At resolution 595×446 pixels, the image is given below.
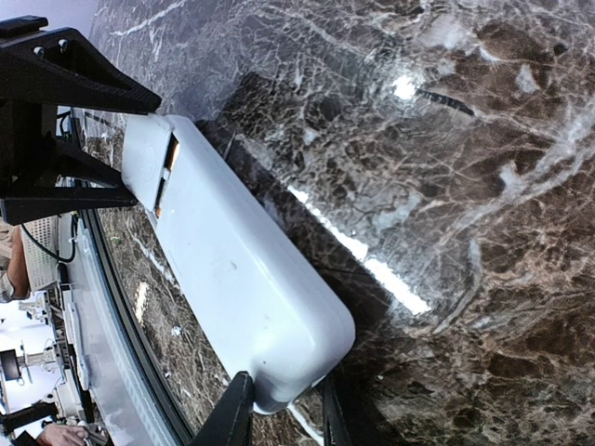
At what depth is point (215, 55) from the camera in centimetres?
13.5

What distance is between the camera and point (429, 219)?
0.073 m

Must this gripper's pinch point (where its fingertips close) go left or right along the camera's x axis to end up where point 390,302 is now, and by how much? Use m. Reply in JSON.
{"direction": "right", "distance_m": 0.027}

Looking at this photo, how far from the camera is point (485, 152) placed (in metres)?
0.062

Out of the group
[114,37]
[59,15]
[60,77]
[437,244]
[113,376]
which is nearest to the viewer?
[437,244]

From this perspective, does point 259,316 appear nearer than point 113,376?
Yes

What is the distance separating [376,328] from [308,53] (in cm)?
8.9

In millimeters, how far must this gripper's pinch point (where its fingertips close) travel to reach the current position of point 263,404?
11

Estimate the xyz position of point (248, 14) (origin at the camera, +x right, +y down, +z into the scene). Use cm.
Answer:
(-1.7, -9.1, 11.7)

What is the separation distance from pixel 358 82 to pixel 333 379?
0.087 meters

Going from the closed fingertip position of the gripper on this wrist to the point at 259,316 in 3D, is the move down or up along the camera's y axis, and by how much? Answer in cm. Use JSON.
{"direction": "up", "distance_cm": 2.5}

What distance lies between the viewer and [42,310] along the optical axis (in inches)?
106.17

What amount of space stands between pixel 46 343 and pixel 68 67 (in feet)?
11.723

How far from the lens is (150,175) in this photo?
0.141 meters

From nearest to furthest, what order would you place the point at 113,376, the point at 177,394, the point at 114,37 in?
the point at 177,394
the point at 114,37
the point at 113,376

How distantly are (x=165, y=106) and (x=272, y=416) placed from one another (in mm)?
177

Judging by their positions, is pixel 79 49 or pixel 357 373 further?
pixel 79 49

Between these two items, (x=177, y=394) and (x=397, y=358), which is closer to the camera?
(x=397, y=358)

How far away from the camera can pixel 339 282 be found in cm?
9.3

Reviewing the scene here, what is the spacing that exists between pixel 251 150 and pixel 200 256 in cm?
4.4

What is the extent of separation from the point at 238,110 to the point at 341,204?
6.3 centimetres

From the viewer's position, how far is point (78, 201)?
14.0cm

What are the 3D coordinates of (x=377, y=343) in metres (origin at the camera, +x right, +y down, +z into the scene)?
(0.025, 0.034, 0.084)

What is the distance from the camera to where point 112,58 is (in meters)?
0.291

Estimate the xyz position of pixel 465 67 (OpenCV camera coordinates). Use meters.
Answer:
(0.043, -0.038, 0.062)

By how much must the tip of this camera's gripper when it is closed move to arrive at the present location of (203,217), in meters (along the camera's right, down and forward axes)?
(-0.031, -0.054, 0.017)

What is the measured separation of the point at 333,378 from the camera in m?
0.087
